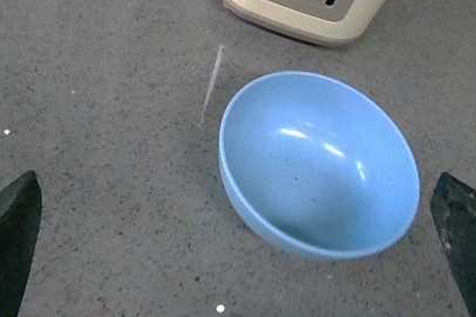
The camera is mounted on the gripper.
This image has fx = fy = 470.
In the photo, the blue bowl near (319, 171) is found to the right of the gripper.
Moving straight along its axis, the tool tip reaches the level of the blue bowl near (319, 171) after 19.9 cm.
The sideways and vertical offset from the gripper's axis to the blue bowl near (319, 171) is 9.2 cm right and 16.0 cm down.
